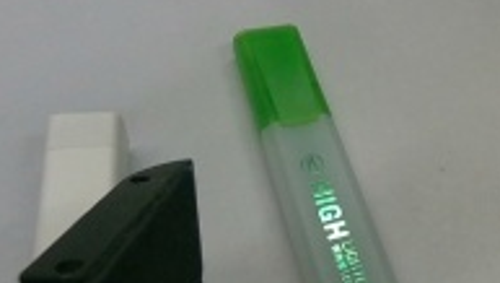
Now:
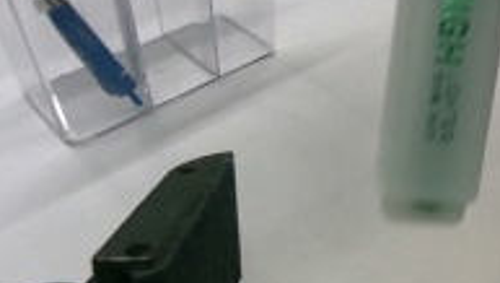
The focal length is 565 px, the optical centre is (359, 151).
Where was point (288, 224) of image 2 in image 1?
[413, 4]
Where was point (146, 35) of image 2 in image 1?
out of view
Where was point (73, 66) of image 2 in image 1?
out of view
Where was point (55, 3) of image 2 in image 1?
out of view
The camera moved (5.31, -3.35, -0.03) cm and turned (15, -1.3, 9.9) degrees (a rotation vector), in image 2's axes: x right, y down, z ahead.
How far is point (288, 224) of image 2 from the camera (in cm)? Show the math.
Match in image 1: (413, 4)
Lens distortion: small
Without the rotation = (413, 4) rotated by (-15, 1.3, -9.9) degrees = (411, 146)
Shift in x = 411 − 288 = 123 px
Pixels from centre = 411 − 359 = 52 px
Depth = (focal length × move right − pixels from centre × move ahead) ÷ shift = (565 × 5.31 − 52 × (-0.03)) ÷ 123 = (3000.15 − (-1.56)) ÷ 123 = 3001.71 ÷ 123 = 24.4 cm
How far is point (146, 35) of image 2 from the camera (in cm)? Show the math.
Match in image 1: out of view, so can't triangulate
Depth ≈ 26.2 cm
